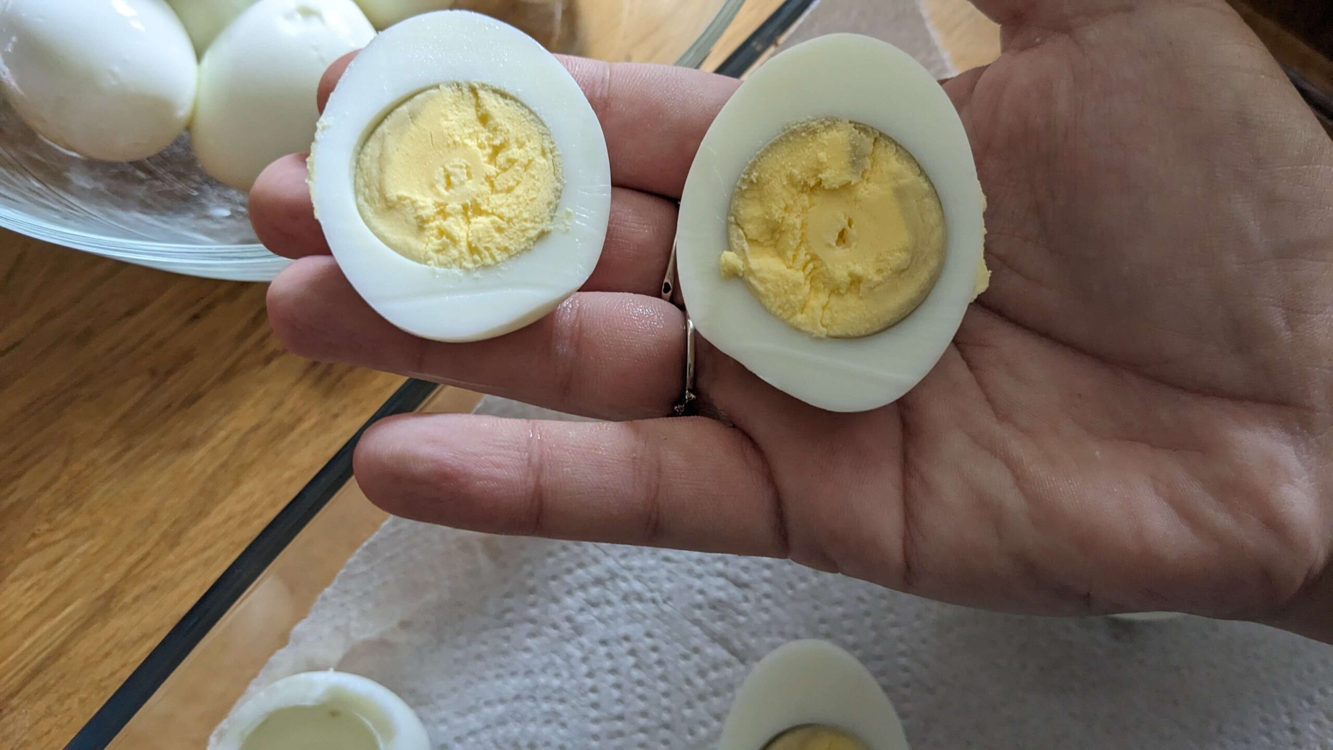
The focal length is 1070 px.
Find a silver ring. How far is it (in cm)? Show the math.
Pixel: (688, 338)
Endpoints: (672, 243), (688, 410)
Apparent size = √((688 - 672)² + (410 - 243)²) = 168 px
True size ≈ 2.4 cm
Distance from the camera = focal length × true size / apparent size = 1070 × 2.4 / 168 = 15.3 cm
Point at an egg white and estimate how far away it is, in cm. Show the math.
Pixel: (762, 120)
Endpoints: (815, 403), (846, 35)
Apparent size = √((846 - 815)² + (403 - 35)²) = 369 px
True size ≈ 4.7 cm
Distance from the camera = focal length × true size / apparent size = 1070 × 4.7 / 369 = 13.6 cm
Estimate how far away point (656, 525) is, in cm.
13.9
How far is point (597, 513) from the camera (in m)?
0.137
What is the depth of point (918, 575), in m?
0.138
